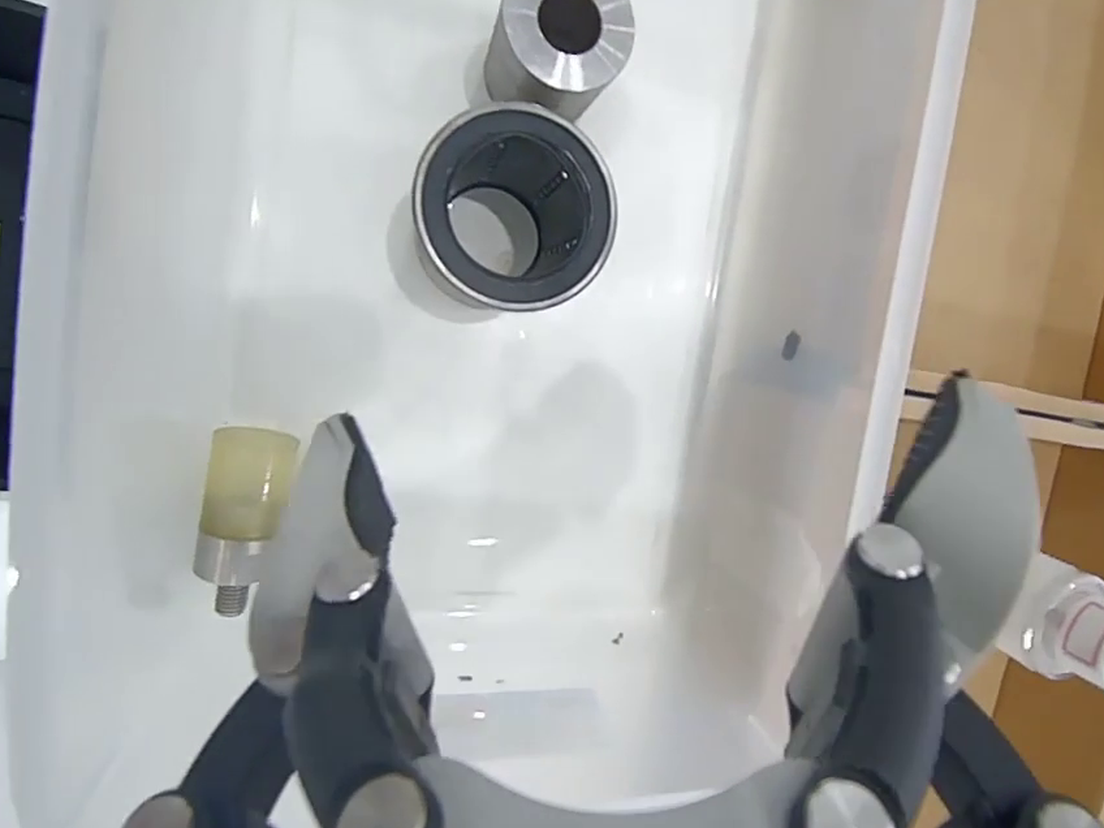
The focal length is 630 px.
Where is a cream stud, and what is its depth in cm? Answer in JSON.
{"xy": [246, 504], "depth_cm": 19.5}
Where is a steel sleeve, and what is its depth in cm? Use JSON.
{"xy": [559, 27], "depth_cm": 17.1}
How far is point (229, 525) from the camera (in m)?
0.193
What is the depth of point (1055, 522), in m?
0.328
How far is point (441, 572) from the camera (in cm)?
23.5
